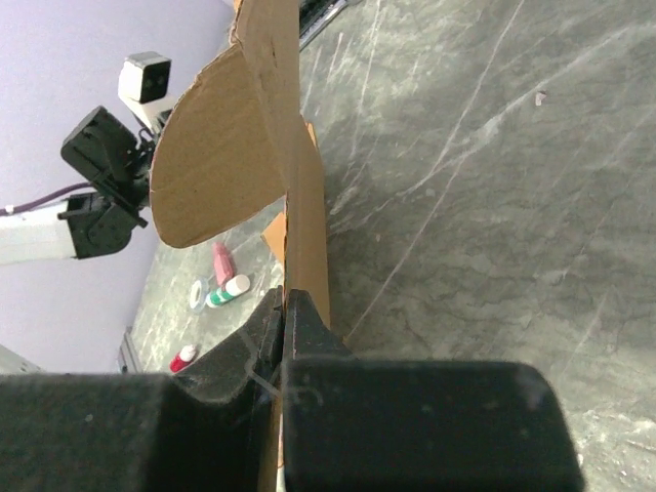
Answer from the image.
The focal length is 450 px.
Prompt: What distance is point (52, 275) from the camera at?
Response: 825 millimetres

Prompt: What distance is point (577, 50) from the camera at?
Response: 244 millimetres

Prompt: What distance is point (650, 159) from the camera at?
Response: 203 millimetres

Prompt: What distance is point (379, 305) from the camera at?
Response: 320 millimetres

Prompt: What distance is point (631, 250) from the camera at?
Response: 200 millimetres

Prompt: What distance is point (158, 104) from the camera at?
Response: 456 millimetres

